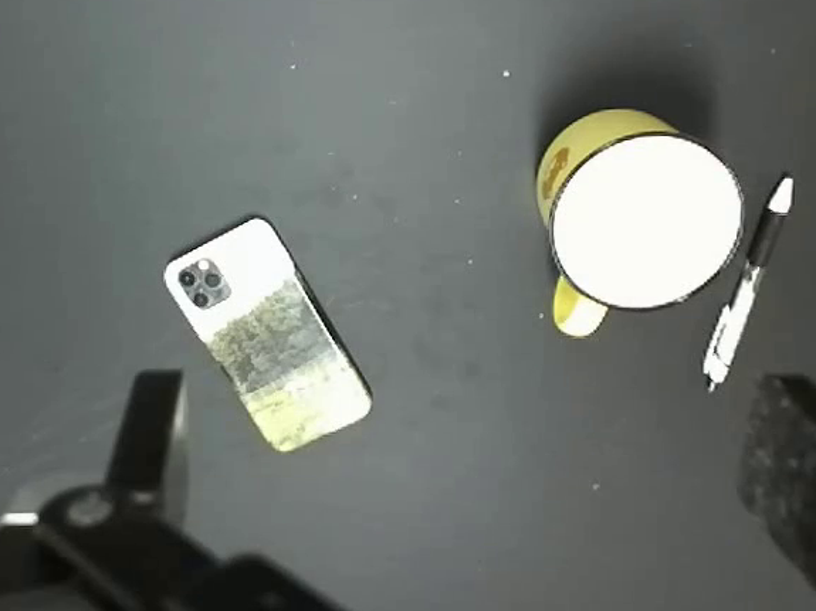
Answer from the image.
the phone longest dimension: 15.0 centimetres
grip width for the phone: 7.4 centimetres
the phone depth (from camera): 65.7 centimetres
